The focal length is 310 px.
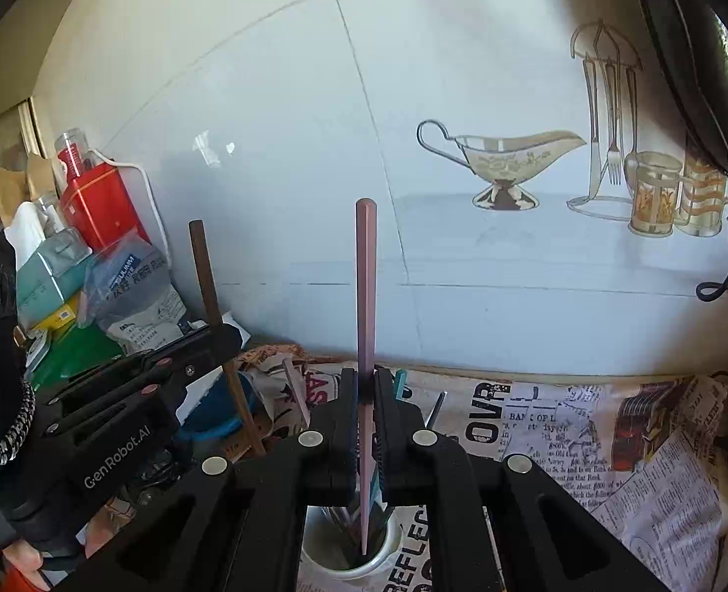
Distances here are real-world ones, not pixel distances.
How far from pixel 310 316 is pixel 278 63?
304 millimetres

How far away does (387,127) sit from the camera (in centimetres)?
22.0

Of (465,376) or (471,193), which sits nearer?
(471,193)

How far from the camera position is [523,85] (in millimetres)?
159

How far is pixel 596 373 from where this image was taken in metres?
0.287

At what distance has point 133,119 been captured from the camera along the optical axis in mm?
279

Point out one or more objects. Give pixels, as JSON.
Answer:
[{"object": "pink chopstick", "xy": [365, 284]}]

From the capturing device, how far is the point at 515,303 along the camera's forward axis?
0.920 ft

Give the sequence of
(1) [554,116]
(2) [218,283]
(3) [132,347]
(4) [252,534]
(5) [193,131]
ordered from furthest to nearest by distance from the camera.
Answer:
(2) [218,283] → (3) [132,347] → (5) [193,131] → (1) [554,116] → (4) [252,534]

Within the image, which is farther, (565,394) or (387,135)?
(565,394)

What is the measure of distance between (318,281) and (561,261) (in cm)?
26.3

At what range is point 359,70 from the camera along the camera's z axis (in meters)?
0.194

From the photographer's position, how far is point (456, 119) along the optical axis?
19.7cm

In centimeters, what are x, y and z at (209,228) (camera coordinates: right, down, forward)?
(-20.5, -9.1, 36.3)

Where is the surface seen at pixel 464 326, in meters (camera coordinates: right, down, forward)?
(0.111, 0.033, 0.321)

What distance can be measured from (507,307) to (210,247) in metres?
0.383

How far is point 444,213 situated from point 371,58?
0.146 meters

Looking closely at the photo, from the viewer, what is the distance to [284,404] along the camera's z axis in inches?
17.21
